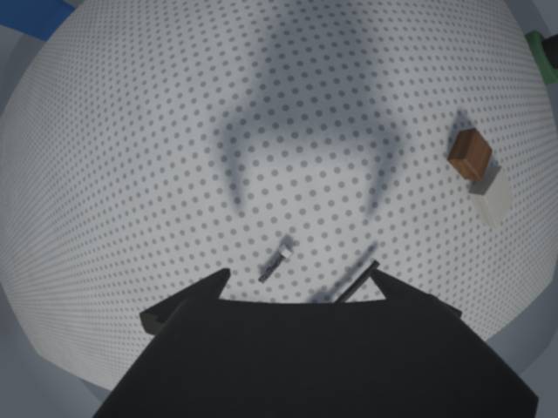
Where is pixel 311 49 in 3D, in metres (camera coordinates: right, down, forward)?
(0.025, -0.124, 0.137)

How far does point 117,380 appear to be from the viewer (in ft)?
0.754

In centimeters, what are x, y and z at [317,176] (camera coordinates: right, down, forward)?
(2.8, -2.3, 15.3)

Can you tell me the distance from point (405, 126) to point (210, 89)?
0.155 m

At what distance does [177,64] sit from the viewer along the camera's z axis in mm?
144

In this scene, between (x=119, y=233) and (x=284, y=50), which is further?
(x=119, y=233)

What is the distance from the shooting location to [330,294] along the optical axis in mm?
168

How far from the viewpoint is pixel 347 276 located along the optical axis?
164 mm

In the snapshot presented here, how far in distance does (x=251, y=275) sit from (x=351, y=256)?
0.081 metres

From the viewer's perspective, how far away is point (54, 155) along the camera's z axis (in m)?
0.167

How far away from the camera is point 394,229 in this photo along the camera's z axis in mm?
155

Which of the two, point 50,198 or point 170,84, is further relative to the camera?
point 50,198

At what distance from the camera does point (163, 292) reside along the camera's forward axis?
17.9cm

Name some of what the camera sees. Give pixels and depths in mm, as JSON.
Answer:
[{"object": "bolt", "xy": [276, 261], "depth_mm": 158}, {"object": "block", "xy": [470, 154], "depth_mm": 118}]

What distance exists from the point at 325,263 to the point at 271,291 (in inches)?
1.95

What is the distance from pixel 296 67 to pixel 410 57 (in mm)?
101

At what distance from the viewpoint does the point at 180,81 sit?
147 mm

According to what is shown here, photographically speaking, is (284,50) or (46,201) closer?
(284,50)
